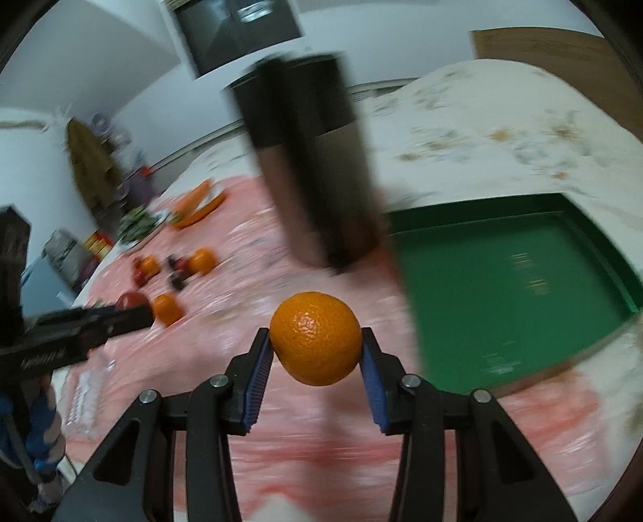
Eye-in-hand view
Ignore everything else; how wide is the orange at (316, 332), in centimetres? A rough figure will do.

about 4 centimetres

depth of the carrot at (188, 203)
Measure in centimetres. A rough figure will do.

about 53 centimetres

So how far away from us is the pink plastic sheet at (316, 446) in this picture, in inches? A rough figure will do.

about 5 inches

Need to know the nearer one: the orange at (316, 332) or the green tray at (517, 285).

the orange

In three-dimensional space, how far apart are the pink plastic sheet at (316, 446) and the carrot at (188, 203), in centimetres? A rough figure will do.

about 57 centimetres

